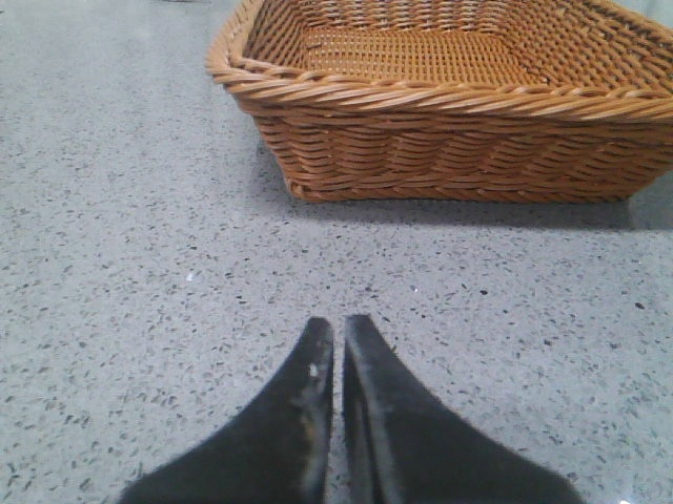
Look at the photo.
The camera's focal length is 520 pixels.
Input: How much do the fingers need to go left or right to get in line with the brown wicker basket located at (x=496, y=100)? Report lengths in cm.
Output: Just about 5.8 centimeters to the right.
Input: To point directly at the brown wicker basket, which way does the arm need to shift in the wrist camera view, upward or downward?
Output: Nudge it up.
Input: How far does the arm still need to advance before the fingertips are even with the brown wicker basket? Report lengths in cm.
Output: That'd be 8.9 centimeters.
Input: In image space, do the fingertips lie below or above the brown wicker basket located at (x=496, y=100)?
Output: The fingertips appear below the brown wicker basket located at (x=496, y=100) in the photo.
